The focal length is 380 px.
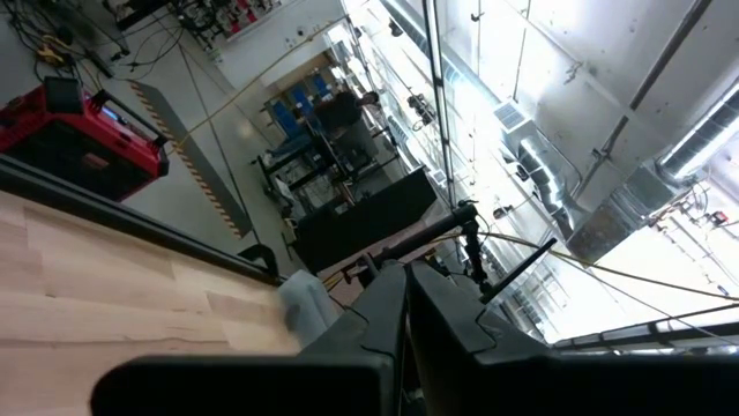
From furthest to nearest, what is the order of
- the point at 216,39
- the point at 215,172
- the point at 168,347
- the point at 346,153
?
the point at 216,39
the point at 346,153
the point at 215,172
the point at 168,347

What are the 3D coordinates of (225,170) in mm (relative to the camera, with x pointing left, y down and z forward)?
(1425, -398, 3620)

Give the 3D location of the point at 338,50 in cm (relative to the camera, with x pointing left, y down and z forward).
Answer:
(45.1, -214.6, 497.1)

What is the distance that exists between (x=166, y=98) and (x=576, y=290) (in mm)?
4409

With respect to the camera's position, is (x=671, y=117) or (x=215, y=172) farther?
(x=215, y=172)

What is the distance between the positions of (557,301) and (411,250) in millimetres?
3671

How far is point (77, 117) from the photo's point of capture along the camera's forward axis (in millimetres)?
1305

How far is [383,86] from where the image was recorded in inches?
192.58

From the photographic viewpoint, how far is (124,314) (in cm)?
35.3

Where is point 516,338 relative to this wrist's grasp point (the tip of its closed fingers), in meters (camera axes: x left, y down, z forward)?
(-0.014, 0.002, -0.046)

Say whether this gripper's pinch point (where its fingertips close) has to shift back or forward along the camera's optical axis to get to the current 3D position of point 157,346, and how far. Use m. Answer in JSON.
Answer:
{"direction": "forward", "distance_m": 0.259}

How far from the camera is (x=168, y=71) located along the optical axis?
3.647 meters

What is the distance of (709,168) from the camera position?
2.221 meters

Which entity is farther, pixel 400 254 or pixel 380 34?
pixel 380 34

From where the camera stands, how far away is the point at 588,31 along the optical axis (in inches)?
99.47

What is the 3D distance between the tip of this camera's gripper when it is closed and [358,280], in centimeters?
120.3

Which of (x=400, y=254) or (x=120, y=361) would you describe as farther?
(x=400, y=254)

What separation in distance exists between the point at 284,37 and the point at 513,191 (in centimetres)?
353.9

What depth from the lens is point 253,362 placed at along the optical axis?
0.117 ft

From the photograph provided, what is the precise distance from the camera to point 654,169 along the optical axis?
2154mm

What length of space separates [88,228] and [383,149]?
4563 mm

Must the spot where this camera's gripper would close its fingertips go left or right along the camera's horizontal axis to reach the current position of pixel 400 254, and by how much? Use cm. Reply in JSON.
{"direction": "right", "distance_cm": 8.2}

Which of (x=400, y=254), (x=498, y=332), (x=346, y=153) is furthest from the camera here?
(x=346, y=153)

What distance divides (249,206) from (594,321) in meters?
3.686

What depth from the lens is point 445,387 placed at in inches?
2.78

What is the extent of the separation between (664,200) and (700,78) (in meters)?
0.672

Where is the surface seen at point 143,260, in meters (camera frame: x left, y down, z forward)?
(0.262, 0.056, 0.424)
